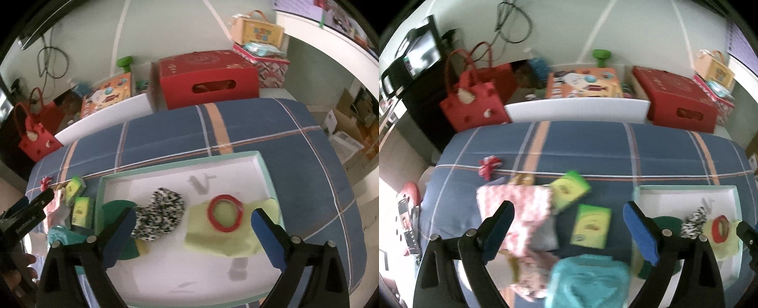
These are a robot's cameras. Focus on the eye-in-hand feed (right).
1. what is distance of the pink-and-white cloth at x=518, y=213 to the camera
0.22 meters
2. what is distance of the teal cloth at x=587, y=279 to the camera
0.11 meters
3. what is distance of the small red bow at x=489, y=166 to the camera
0.28 meters
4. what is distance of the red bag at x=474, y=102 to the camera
0.39 meters
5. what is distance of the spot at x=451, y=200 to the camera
0.25 meters
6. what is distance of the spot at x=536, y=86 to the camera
0.56 meters
